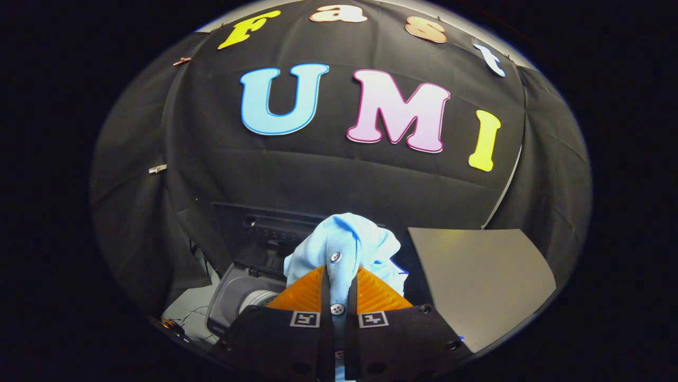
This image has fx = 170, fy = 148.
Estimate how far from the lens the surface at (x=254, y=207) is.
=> Approx. 30.6 cm.
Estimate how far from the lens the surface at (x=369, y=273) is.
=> Approx. 11.4 cm.
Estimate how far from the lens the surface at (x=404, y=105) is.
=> Approx. 48.2 cm.
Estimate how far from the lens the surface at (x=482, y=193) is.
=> Approx. 62.4 cm.
